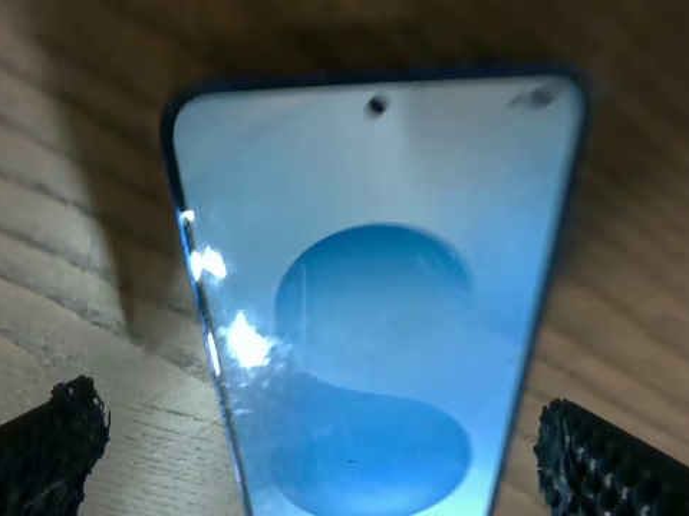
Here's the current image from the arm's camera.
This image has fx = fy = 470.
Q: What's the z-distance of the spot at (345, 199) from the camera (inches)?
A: approximately 3.6 in
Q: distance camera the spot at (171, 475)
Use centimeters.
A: approximately 13.8 cm
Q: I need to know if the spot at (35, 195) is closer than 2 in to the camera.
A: no
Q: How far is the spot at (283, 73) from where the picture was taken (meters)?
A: approximately 0.085 m
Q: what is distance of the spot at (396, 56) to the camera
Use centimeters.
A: approximately 8.6 cm
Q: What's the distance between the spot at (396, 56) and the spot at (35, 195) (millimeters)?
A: approximately 76 mm
